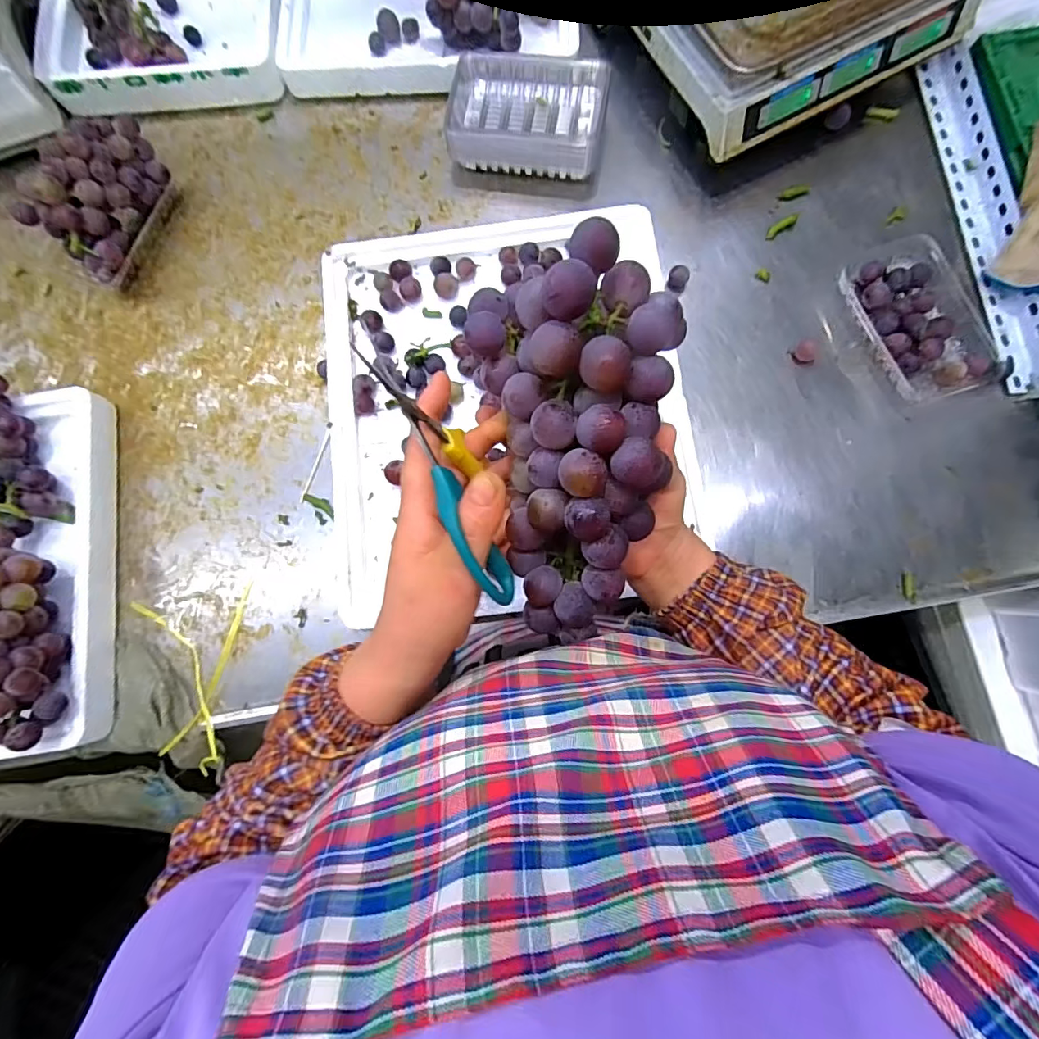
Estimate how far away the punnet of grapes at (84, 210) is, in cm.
58.2
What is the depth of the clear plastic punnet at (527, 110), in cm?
60.2
